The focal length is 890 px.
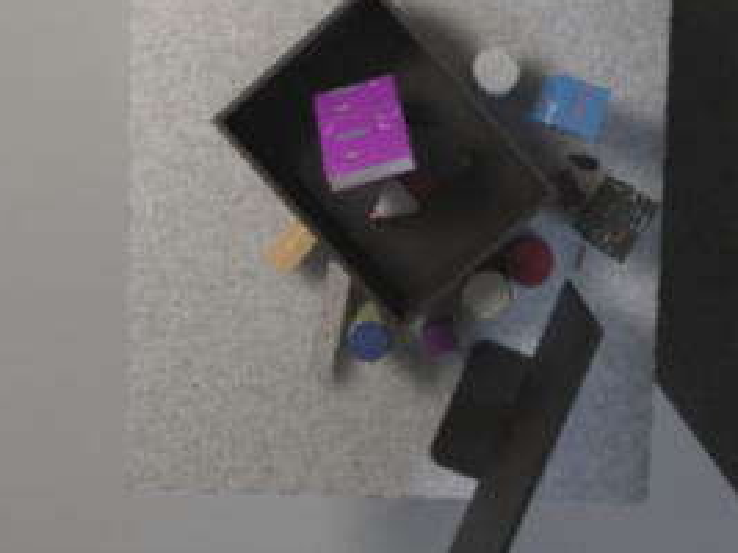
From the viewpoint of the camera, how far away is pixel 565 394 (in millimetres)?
1071

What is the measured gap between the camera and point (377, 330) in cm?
131.8

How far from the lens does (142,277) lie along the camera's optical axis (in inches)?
58.27

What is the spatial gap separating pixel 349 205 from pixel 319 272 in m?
0.118

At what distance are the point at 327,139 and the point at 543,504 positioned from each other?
150.9cm

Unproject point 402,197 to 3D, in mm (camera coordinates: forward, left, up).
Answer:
(1346, -50, 119)

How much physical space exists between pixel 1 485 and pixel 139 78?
61.20 inches

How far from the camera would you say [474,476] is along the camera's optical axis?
58.11 inches

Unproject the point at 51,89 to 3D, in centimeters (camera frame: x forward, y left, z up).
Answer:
(235.9, 82.1, 48.6)

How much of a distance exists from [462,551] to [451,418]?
0.707 feet

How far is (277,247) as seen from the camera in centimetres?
138.2

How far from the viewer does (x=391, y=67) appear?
1.376m

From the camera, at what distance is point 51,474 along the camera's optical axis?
8.360 ft

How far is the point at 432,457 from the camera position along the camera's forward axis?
1477mm

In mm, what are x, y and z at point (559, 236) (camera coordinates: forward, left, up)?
(1401, -303, 63)

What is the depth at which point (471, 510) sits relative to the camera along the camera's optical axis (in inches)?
54.25
